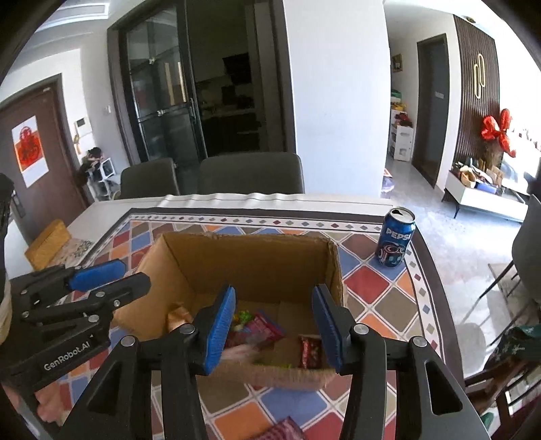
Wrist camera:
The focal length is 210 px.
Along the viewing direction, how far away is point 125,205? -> 2.4 ft
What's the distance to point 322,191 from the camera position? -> 4.6 ft
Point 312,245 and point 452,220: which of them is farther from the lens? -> Point 452,220
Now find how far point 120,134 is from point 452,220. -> 11.0 ft
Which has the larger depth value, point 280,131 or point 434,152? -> Point 434,152
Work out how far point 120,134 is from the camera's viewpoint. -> 4.5 ft
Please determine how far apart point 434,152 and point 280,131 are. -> 7.7 ft
